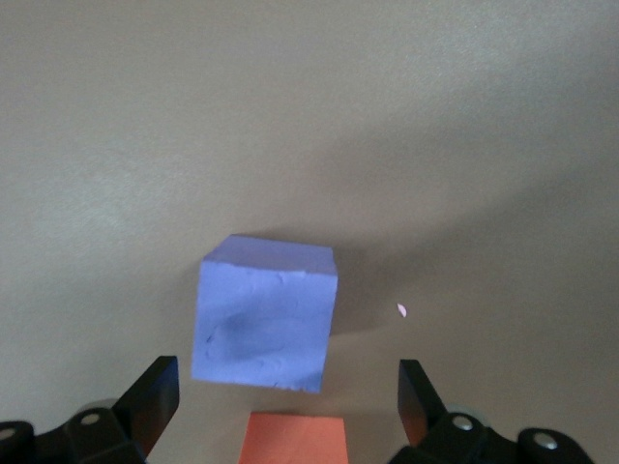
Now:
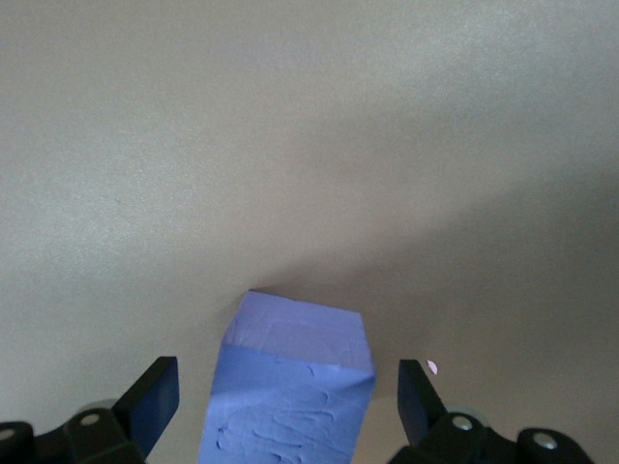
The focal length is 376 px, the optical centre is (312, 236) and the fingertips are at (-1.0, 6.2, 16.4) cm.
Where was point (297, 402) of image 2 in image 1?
[272, 310]
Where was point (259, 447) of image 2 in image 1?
[243, 353]
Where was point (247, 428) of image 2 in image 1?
[231, 337]
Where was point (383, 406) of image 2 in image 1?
[354, 339]
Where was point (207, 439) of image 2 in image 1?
[197, 350]
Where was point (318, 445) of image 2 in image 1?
[294, 348]
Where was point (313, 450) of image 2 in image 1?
[291, 353]
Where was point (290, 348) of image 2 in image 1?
[262, 263]
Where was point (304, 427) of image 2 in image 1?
[280, 332]
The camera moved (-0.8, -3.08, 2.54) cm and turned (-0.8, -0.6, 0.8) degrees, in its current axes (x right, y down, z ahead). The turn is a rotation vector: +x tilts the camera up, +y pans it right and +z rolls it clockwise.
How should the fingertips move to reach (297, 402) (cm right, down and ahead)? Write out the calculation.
Match in image 1: (272, 310)
Lens distortion: small
With the camera's turn undone = (272, 310) rotated by (0.8, 0.6, -0.8) degrees = (277, 305)
Disparity in y = 305 - 402 = -97 px
Pixels from centre = 305 - 236 = 69 px
Depth = (focal length * move down - pixels from centre * move ahead) / disparity = (376 * (-3.08) - 69 * 2.54) / (-97) = (-1158.08 - 175.26) / (-97) = -1333.34 / (-97) = 13.7 cm
Right of the camera = (x - centre x) * depth / focal length = (297 - 312) * 13.7 / 376 = -0.5 cm
Down from the camera = (y - centre y) * depth / focal length = (402 - 236) * 13.7 / 376 = 6.0 cm
Offset = (right, down, depth) - fingertips = (-0.5, 6.0, 13.7) - (-1.0, 6.2, 16.4) = (0.5, -0.2, -2.7) cm
Would closing now pinch that exact spot? maybe
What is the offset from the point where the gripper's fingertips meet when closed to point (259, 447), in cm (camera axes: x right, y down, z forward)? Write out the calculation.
Match in image 1: (243, 353)
Lens distortion: small
With the camera's turn undone = (243, 353) rotated by (0.8, 0.6, -0.8) degrees = (249, 348)
Disparity in y = 348 - 447 = -99 px
Pixels from centre = 348 - 236 = 112 px
Depth = (focal length * move down - pixels from centre * move ahead) / disparity = (376 * (-3.08) - 112 * 2.54) / (-99) = (-1158.08 - 284.48) / (-99) = -1442.56 / (-99) = 14.6 cm
Right of the camera = (x - centre x) * depth / focal length = (259 - 312) * 14.6 / 376 = -2.1 cm
Down from the camera = (y - centre y) * depth / focal length = (447 - 236) * 14.6 / 376 = 8.2 cm
Offset = (right, down, depth) - fingertips = (-2.1, 8.2, 14.6) - (-1.0, 6.2, 16.4) = (-1.1, 2.0, -1.8) cm
Would closing now pinch that exact spot? maybe
